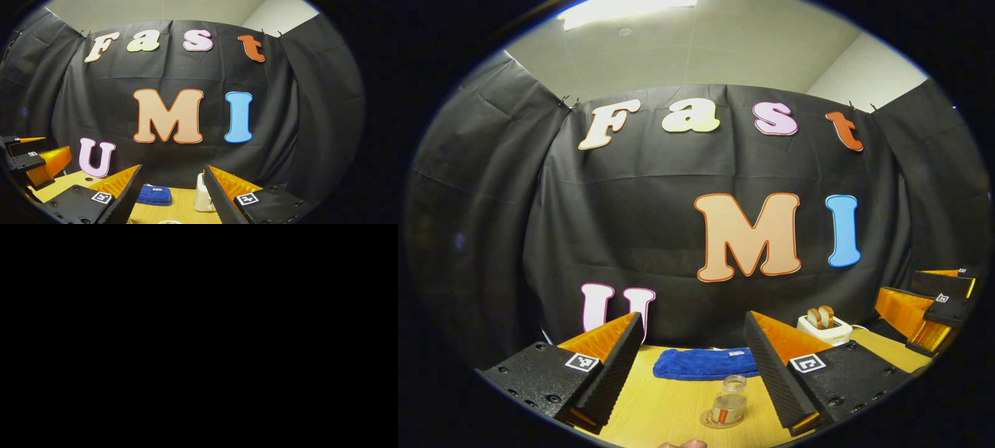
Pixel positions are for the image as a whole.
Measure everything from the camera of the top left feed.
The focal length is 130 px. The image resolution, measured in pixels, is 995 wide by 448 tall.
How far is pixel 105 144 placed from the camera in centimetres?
59.5

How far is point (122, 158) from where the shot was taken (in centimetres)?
63.1

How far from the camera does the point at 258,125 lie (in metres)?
0.69

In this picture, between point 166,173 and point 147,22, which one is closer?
point 166,173

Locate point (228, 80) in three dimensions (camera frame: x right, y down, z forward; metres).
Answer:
(0.191, -0.221, 0.754)

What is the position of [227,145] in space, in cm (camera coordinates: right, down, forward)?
(16.7, 21.8, 68.9)

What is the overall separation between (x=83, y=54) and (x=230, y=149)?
4.863ft

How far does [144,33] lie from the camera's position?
0.78 metres

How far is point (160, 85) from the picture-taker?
0.68 meters

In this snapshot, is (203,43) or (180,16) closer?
(203,43)

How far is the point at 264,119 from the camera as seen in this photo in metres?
0.70

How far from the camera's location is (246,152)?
67.1 centimetres

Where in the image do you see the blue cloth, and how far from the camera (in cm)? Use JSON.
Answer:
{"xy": [154, 195], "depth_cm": 47.9}

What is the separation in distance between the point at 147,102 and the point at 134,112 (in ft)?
0.32

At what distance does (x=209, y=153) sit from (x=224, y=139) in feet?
0.41

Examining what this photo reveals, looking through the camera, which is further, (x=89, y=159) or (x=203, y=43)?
(x=203, y=43)

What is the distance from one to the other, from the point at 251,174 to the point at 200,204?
15.90 inches

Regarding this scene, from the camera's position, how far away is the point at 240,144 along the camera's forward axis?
0.69 m
